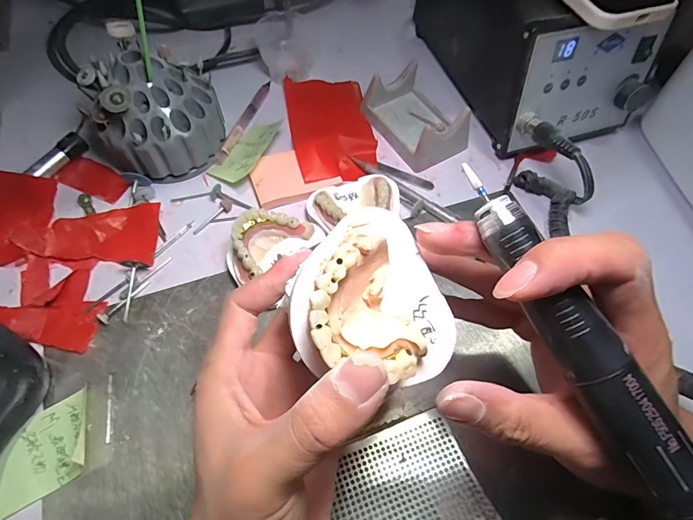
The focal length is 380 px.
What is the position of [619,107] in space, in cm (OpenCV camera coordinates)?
(26.1, -14.6, 36.2)

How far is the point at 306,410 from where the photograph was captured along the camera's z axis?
0.125m

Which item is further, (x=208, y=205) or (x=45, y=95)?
(x=45, y=95)

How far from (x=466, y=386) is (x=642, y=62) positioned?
377 mm

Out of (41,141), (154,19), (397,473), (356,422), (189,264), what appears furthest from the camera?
(154,19)

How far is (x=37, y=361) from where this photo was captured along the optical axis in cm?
24.9

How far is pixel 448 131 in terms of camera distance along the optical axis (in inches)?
13.83

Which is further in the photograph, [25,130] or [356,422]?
[25,130]

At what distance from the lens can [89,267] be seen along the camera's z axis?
29.9cm

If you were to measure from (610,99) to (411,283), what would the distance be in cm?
33.9

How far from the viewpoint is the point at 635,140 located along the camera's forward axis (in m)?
0.400

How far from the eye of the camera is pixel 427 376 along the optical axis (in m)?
0.169

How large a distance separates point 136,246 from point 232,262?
0.087 metres

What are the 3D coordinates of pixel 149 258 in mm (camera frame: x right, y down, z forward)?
(-160, -1, 307)

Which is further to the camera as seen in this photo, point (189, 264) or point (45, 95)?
point (45, 95)

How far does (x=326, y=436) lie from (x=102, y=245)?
10.78 inches

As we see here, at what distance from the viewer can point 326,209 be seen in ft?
0.989

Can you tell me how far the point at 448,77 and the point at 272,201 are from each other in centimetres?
26.3

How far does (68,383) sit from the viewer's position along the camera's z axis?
26.1cm

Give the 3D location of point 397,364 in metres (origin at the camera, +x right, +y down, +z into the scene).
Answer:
(0.020, 0.040, 0.146)

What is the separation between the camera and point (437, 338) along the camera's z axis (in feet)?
0.563

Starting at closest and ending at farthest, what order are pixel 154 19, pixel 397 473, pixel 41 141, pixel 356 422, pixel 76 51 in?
pixel 356 422, pixel 397 473, pixel 41 141, pixel 76 51, pixel 154 19

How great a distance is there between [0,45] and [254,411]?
0.526m
